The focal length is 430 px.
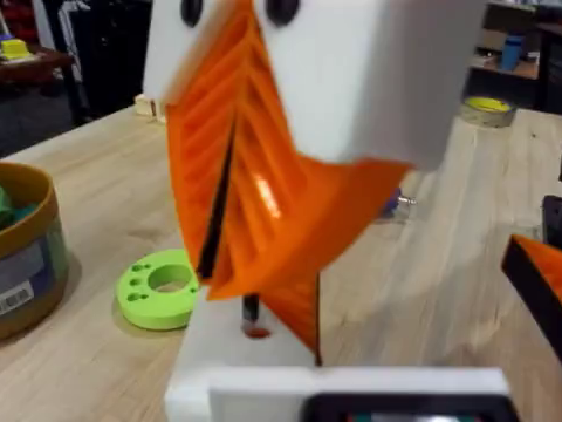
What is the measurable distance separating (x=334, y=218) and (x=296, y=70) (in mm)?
33

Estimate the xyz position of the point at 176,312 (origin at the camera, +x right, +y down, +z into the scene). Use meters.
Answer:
(-0.084, 0.082, 0.351)

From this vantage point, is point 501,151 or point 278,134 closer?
point 278,134

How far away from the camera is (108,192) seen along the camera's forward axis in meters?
0.544

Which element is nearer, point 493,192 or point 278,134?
point 278,134

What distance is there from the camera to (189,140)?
0.143 metres

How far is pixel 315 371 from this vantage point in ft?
0.333

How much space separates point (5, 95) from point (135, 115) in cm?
322.4

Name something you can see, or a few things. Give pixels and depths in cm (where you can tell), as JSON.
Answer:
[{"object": "flat green ring disc", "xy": [159, 287]}, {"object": "bare white holder", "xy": [216, 351], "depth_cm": 12.2}]

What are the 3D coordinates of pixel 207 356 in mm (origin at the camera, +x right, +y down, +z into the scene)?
(-20, 40, 118)

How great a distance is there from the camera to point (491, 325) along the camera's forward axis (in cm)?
36.5

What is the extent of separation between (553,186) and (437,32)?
613mm

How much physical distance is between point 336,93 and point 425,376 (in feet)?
0.221

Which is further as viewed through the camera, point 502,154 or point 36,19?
point 36,19

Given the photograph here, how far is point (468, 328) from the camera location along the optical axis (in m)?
0.363

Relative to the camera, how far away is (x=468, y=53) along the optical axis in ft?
0.295

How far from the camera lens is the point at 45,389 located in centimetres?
31.5

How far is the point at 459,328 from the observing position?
14.27 inches
